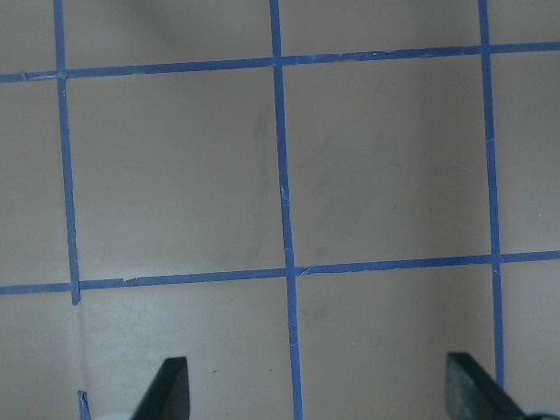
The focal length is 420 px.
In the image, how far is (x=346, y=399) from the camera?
0.491 meters

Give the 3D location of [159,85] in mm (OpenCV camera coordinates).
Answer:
(-136, -140, 479)

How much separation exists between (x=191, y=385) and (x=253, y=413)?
0.255 feet

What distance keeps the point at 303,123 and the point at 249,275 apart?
183 millimetres

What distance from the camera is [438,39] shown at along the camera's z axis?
0.480 meters

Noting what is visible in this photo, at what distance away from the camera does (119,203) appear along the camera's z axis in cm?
48.2

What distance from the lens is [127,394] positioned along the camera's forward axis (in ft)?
1.605

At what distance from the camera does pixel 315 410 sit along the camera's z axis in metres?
0.491

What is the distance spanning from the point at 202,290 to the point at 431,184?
11.40 inches

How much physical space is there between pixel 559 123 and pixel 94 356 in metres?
0.598

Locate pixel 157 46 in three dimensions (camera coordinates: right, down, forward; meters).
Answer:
(-0.138, -0.184, 0.478)

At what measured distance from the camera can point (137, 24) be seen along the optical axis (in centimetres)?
47.7

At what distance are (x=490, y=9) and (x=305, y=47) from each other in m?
0.216

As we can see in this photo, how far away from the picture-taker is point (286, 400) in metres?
0.491

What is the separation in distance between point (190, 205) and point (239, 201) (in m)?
0.056

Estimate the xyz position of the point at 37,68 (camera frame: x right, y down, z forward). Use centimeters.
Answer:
(-27.2, -15.8, 47.7)

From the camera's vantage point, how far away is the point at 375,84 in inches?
18.94

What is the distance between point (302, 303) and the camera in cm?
48.8
